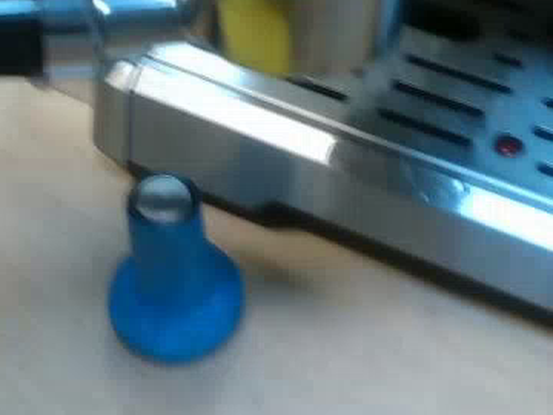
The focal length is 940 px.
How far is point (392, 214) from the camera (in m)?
0.34
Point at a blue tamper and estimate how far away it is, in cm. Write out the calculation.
Pixel: (171, 280)
Edges: (122, 259), (244, 286)
Size in the image = sqrt((244 - 122)**2 + (286 - 259)**2) = 125 px
True size ~ 4.7 cm
Depth = focal length * true size / size in the image = 940 * 4.7 / 125 = 35.3 cm
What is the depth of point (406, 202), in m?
0.33
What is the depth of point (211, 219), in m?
0.38
